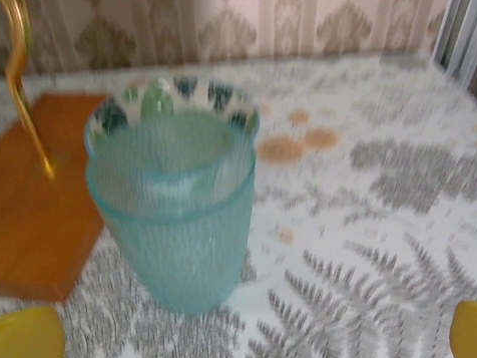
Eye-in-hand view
Prompt: In which direction and by how much should the end effector translate sideways to align with the brown-orange board at column 9, row 196, in millimetres? Number only. Count right as positive.
Response: -173

Prompt: how far do the fingers have to go forward to get to the patterned bowl at column 174, row 100
Use millimetres. Number only.
Response: 251

Prompt: If the end effector travels 72 millimetres straight along where it's pointed, does it stop short of the brown-orange board at column 9, row 196?
Response: Yes.

Prompt: Left or right of the claw is the patterned bowl at column 174, row 100?
Response: left

